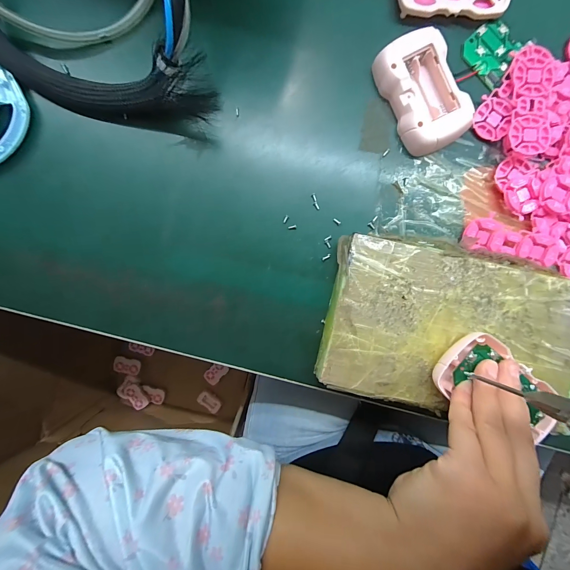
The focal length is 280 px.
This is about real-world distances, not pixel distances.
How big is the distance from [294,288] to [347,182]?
99mm

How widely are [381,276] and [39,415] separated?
89.8 centimetres

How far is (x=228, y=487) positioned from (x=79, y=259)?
0.23 metres

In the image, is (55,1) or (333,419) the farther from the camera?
(333,419)

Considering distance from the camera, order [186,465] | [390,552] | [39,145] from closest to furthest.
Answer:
[390,552], [186,465], [39,145]

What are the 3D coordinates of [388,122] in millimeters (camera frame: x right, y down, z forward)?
(86, -135, 232)

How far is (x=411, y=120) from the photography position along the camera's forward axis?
0.22m

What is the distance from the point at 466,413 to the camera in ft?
0.60

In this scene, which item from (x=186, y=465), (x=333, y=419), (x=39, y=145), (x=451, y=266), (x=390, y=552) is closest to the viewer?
(x=390, y=552)

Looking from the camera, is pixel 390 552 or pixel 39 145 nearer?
pixel 390 552

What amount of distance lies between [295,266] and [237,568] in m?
0.19

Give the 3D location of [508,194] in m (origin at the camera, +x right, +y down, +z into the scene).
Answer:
(0.181, -0.074, 0.228)

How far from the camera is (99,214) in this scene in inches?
9.61

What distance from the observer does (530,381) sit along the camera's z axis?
0.20 m

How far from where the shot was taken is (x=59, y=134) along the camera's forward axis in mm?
234

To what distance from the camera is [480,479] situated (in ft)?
0.50

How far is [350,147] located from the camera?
0.23 m

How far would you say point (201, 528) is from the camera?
156 mm

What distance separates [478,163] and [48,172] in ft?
1.20

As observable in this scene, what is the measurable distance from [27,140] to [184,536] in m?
0.32

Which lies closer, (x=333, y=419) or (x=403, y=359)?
(x=403, y=359)

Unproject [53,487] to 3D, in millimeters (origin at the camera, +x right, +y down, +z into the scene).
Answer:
(-128, 112, 155)

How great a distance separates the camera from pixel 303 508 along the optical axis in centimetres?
16.3
